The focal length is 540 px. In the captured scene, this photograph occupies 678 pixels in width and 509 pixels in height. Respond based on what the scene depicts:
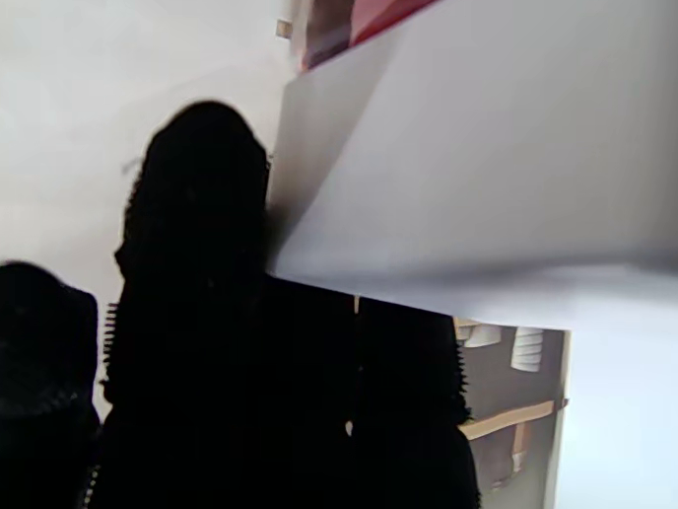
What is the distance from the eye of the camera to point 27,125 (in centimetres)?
49.6

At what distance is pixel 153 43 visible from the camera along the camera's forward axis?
570mm

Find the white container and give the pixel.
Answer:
(549, 139)

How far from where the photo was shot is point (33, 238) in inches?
19.91

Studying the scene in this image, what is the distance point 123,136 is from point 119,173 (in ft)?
0.128

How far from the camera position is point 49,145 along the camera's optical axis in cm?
51.0

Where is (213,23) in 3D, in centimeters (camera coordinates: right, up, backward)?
(-14.5, 26.4, -61.3)

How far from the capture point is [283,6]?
67.1 centimetres

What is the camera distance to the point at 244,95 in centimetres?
64.6

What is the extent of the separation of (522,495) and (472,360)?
34.7cm

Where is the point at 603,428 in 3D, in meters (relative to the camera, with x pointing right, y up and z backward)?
(0.802, -0.535, -1.734)

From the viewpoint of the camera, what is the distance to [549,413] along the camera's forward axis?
3.528 feet

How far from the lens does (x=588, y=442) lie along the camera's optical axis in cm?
179.3
